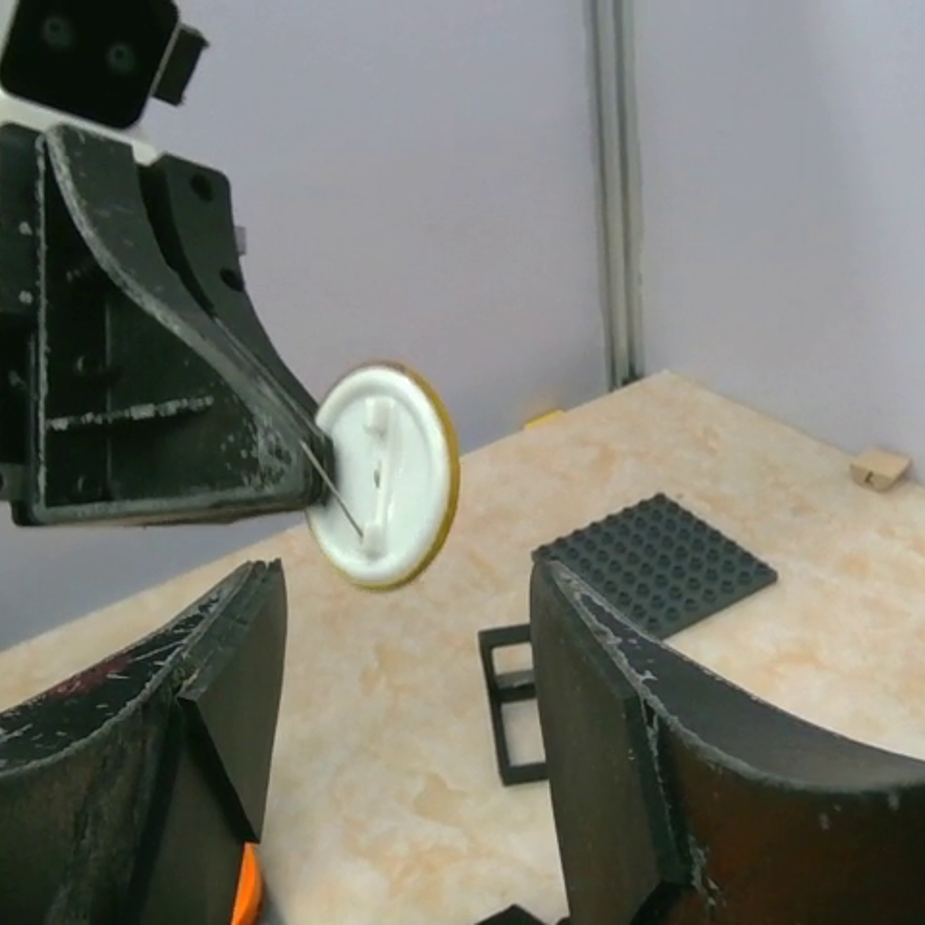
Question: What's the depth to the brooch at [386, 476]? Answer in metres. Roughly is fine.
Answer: About 0.16 metres.

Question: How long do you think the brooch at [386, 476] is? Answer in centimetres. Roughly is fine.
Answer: About 4 centimetres.

